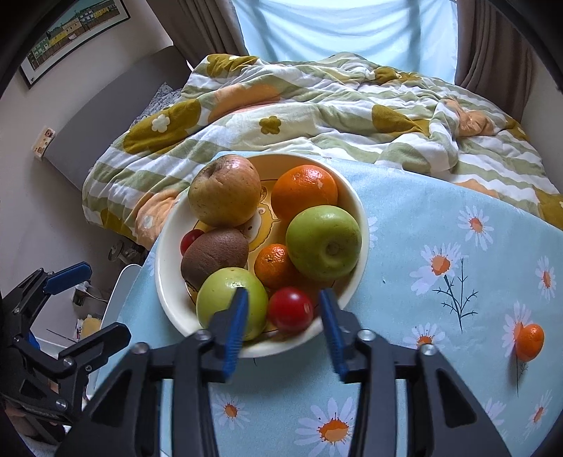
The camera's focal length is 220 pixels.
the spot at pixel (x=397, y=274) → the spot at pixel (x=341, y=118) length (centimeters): 53
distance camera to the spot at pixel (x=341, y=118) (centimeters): 53
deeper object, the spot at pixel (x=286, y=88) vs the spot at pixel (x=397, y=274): spot at pixel (x=286, y=88)
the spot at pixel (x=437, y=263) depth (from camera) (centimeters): 16
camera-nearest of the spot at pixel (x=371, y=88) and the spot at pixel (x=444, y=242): spot at pixel (x=444, y=242)
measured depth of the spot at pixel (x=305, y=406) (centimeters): 13
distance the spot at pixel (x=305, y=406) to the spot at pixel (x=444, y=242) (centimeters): 19
